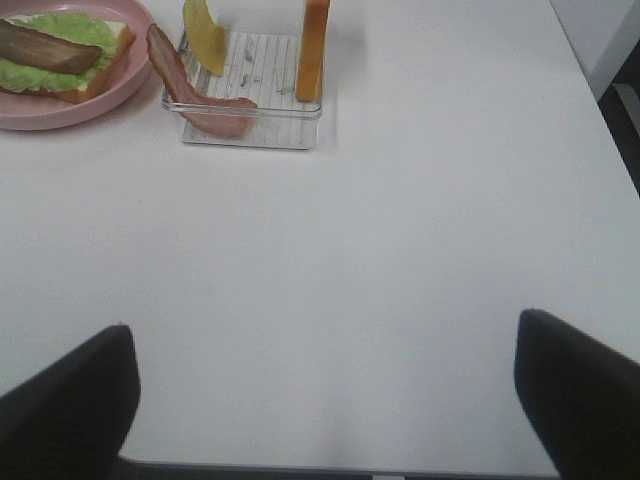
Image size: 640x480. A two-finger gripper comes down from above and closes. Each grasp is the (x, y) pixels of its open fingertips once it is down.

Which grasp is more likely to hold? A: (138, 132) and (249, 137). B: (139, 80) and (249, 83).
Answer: B

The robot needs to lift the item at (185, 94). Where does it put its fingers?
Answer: [[149, 87], [255, 82]]

